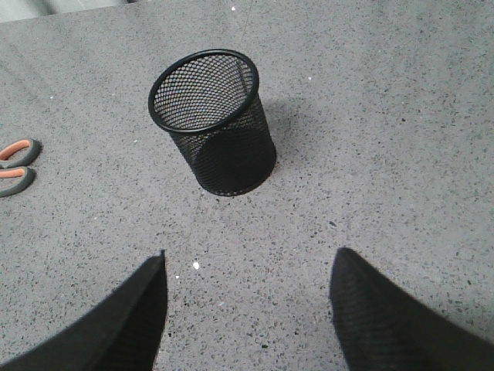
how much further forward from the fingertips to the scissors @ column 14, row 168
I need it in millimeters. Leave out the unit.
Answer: 312
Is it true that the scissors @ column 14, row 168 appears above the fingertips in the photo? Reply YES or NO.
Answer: YES.
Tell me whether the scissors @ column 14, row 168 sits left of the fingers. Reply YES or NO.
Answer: YES.
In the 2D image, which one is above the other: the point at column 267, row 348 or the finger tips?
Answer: The finger tips.
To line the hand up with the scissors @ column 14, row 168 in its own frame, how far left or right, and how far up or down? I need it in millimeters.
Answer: left: 262 / down: 70
